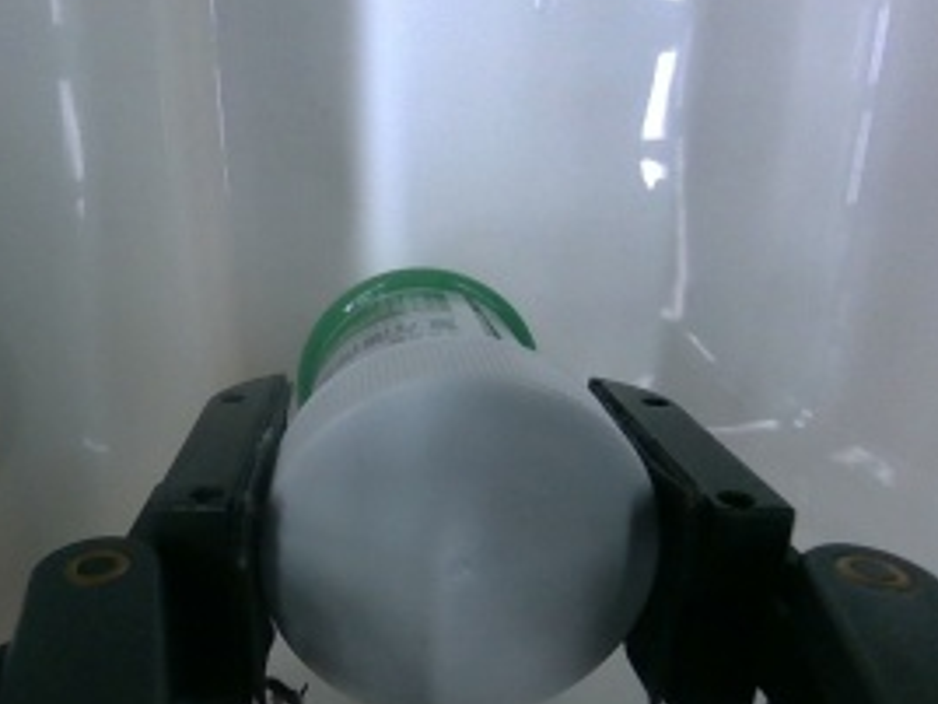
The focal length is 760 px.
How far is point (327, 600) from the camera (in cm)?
7.9
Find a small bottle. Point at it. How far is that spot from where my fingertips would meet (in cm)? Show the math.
Where the fingertips would meet: pixel (419, 450), depth ≈ 11.2 cm
Small bottle: pixel (460, 537), depth ≈ 7.6 cm
Forward = object depth - fingertip depth = 7.6 - 11.2 = -3.6 cm
Right of the fingertips ≈ 0.1 cm
Down from the fingertips ≈ 0.7 cm
Distance = √(forward² + right² + down²) = √((-3.6)² + 0.1² + 0.7²) = 3.7 cm
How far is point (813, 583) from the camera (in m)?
0.068
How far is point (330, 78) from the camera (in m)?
0.171
